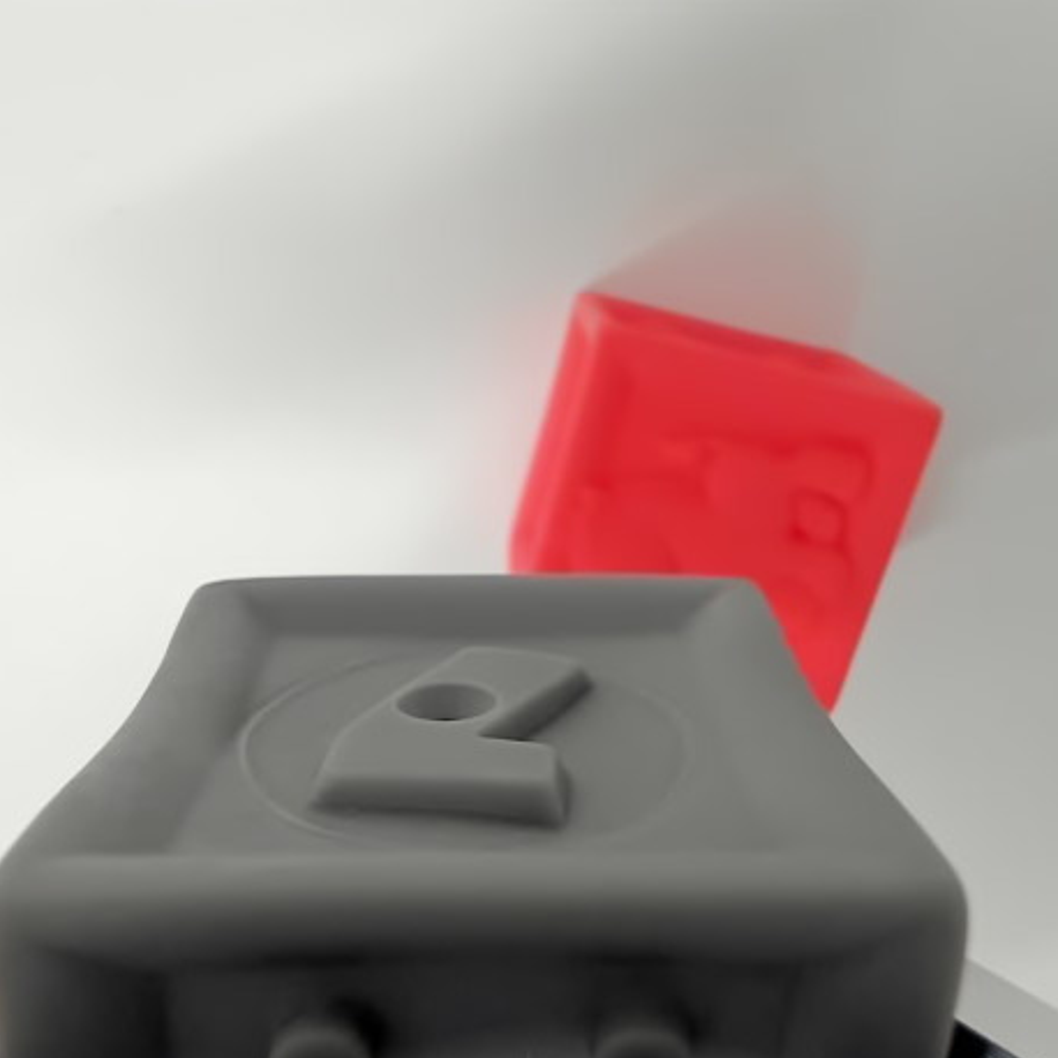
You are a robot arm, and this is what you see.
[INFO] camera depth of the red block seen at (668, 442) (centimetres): 18
